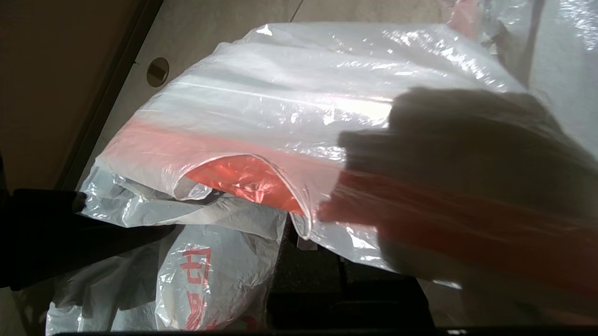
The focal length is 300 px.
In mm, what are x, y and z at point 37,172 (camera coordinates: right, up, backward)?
(-489, -6, -555)

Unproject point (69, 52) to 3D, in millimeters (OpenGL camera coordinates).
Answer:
(-399, 202, -516)

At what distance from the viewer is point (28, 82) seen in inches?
19.33

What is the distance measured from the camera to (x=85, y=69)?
54.6cm

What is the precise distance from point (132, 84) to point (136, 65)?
0.134 feet

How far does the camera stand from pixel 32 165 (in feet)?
1.790

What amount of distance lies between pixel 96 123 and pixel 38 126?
0.095 metres

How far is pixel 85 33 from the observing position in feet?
1.714

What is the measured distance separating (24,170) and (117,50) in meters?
0.275

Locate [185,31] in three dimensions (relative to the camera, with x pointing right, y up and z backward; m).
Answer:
(-0.213, 0.257, -0.556)

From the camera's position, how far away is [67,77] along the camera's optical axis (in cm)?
53.1

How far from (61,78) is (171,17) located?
0.224 m

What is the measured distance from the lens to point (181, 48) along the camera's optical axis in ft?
1.816

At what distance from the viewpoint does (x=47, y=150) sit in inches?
21.88

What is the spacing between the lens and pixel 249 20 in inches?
19.11

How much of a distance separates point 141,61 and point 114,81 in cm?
6.7

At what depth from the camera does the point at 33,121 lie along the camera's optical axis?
519 millimetres

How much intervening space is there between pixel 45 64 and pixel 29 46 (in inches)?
1.28
